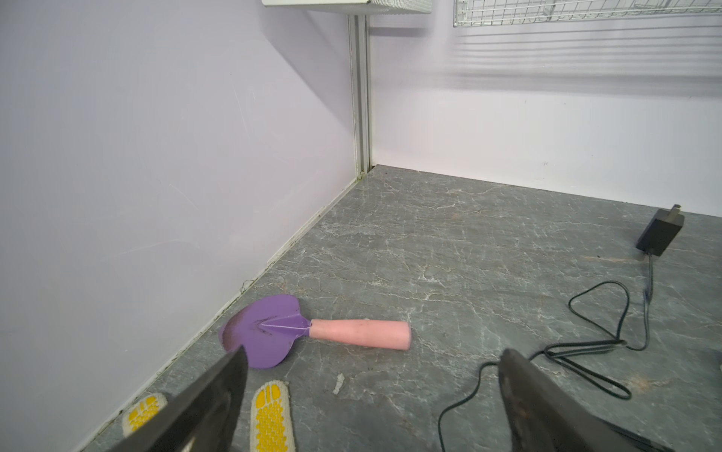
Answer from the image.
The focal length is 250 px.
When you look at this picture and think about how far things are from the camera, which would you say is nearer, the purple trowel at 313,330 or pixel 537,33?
The purple trowel at 313,330.
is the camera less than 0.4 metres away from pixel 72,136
Yes
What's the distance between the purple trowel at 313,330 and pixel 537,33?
56.3 centimetres or so.
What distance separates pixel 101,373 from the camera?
Maybe 25.1 centimetres.
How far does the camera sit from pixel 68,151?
Roughly 20.6 centimetres from the viewpoint.
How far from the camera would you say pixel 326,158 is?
Close to 54.0 centimetres.
